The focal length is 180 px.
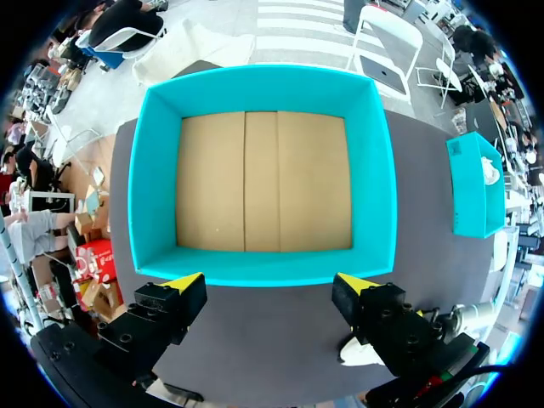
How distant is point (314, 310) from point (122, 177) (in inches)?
22.03

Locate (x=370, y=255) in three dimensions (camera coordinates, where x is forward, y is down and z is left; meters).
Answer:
(0.261, 0.079, -0.166)

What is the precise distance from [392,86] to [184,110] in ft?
3.630

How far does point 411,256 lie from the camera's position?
0.342 metres

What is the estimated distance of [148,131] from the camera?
8.74 inches

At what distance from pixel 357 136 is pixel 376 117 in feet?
0.238

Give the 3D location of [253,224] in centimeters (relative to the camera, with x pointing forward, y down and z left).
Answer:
(33.2, 3.1, 3.1)

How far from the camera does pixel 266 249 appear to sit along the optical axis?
0.332 metres

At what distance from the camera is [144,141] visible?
217 millimetres

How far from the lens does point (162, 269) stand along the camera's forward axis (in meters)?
0.214

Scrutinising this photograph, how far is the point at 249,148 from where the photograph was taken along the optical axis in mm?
332

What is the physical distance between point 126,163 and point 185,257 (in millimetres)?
301

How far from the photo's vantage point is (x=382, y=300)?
6.4 cm

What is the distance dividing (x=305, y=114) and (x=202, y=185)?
0.254 m

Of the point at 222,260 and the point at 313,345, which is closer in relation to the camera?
the point at 222,260

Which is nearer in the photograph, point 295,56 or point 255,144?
point 255,144

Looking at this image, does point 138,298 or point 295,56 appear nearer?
point 138,298

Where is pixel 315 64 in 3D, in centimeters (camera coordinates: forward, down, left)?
(90.8, -98.1, -30.7)

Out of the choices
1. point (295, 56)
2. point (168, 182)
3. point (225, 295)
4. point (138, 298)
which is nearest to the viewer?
point (138, 298)

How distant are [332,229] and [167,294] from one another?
313 mm

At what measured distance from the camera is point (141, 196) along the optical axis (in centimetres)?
22.2

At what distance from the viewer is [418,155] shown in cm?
34.1

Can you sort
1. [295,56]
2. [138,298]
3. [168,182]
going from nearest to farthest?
[138,298] → [168,182] → [295,56]
